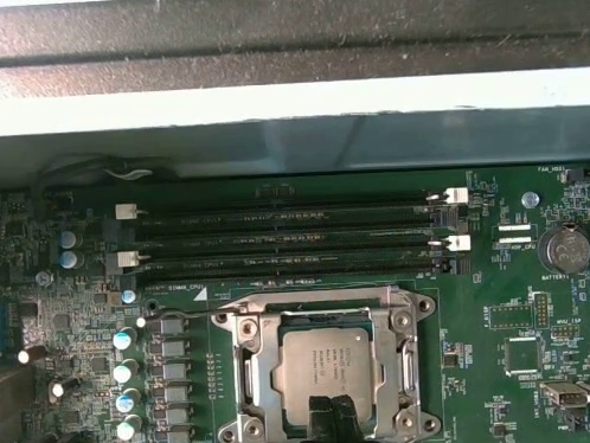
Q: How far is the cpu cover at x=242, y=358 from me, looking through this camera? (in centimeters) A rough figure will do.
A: 21 centimeters.
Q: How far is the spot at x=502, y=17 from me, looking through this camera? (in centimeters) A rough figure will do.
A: 7 centimeters.
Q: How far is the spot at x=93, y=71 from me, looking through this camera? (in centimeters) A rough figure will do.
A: 7 centimeters.
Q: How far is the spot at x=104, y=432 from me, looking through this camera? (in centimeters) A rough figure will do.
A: 22 centimeters.
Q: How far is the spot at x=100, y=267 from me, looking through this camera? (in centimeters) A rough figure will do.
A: 22 centimeters.
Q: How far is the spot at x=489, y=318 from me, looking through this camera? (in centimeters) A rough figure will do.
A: 21 centimeters.
